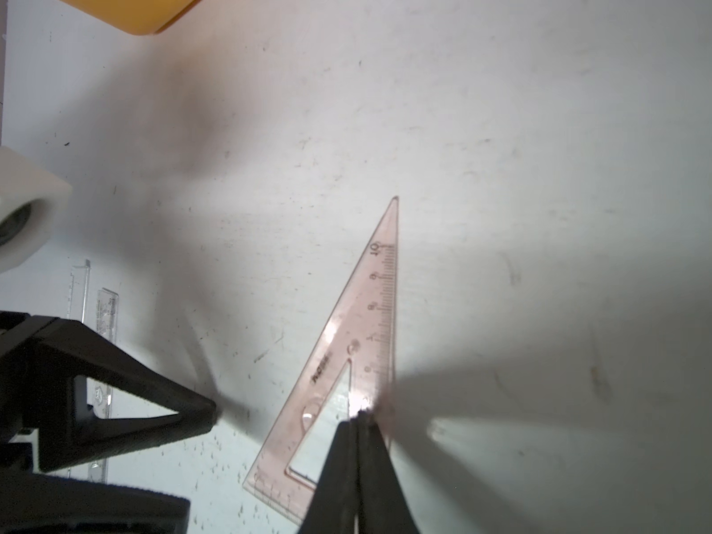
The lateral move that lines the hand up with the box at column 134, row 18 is 12.8 cm left.
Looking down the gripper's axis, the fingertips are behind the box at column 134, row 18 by 15.1 cm.
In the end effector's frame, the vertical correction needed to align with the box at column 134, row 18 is 12.9 cm up.
